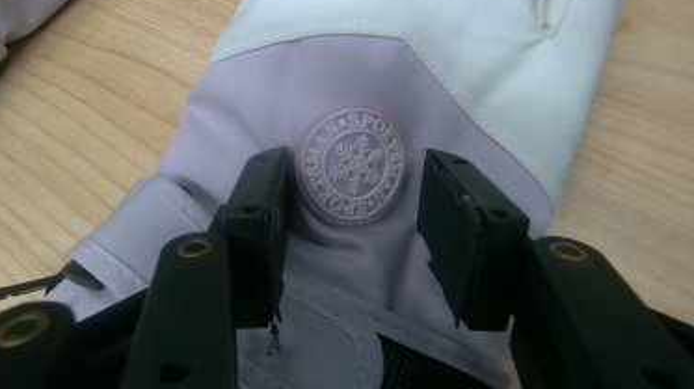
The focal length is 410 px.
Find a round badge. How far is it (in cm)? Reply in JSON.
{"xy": [350, 160], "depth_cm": 9.6}
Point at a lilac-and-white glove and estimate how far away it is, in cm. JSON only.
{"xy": [402, 49], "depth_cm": 9.9}
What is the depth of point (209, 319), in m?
0.051
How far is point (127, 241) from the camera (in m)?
0.089
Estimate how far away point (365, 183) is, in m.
0.097
